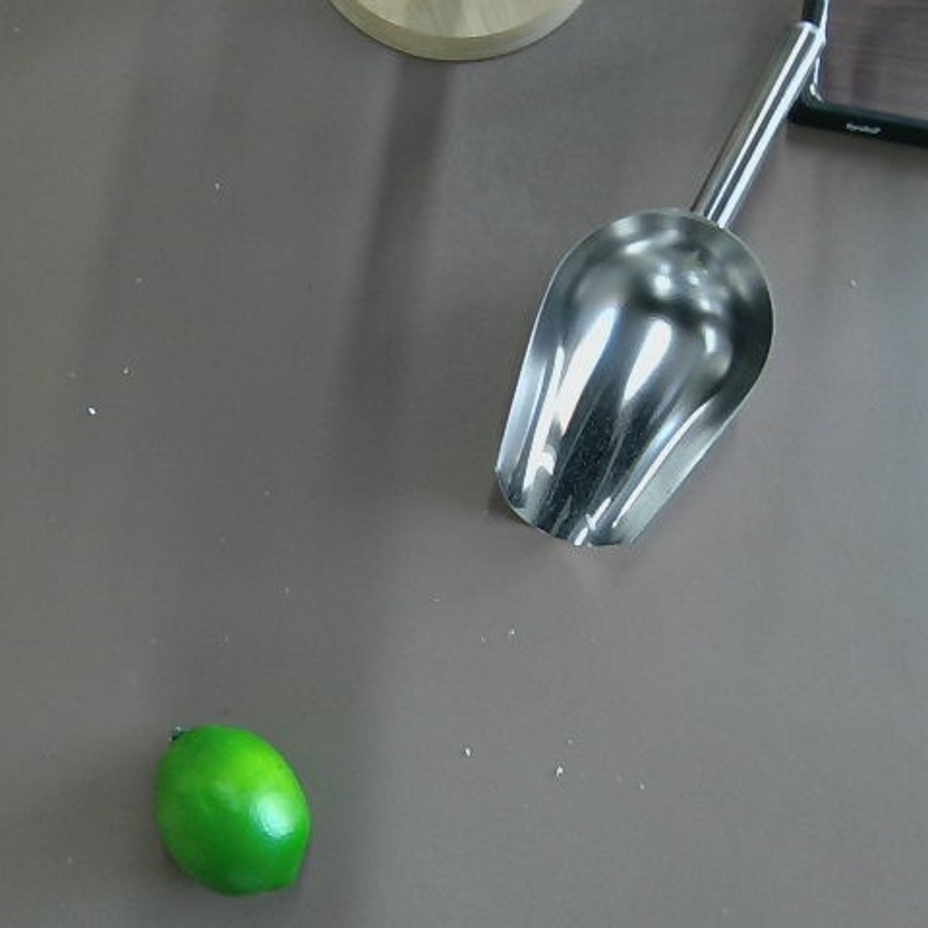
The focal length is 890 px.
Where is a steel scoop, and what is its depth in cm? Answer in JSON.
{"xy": [650, 343], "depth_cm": 38.4}
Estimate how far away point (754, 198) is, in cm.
42.1
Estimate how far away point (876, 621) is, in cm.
40.0
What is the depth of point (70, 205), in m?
0.412
